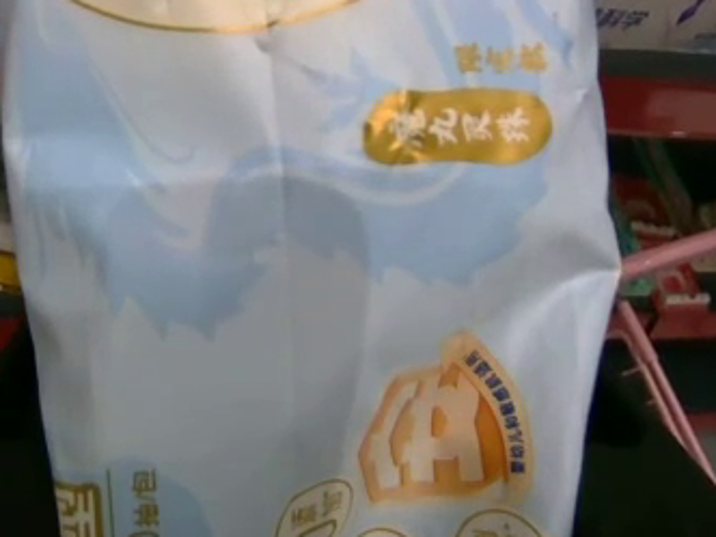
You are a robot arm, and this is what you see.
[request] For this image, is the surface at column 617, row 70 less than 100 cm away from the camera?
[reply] yes
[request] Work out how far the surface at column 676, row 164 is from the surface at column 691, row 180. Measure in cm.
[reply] 3.0
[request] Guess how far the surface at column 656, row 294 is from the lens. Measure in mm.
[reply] 1033
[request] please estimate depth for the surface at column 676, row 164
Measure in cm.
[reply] 113.1
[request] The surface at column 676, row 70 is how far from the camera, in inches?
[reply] 21.5
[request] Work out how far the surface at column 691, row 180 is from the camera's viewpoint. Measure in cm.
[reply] 113.1
